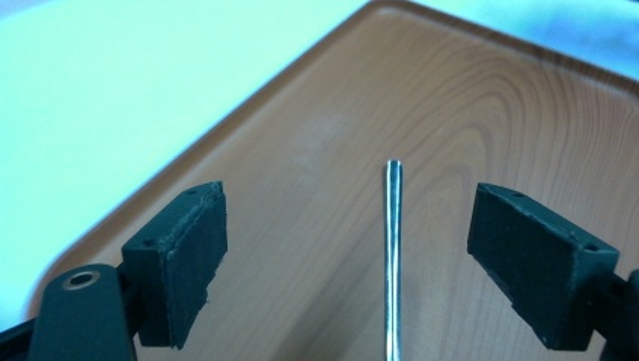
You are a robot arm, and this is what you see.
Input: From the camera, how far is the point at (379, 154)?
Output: It's roughly 8.7 inches from the lens.
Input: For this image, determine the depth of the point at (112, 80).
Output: It's about 9.8 inches away.
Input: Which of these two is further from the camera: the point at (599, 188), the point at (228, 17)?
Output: The point at (228, 17).
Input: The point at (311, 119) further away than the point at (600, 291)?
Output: Yes
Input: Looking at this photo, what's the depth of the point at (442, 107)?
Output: 10.0 inches.
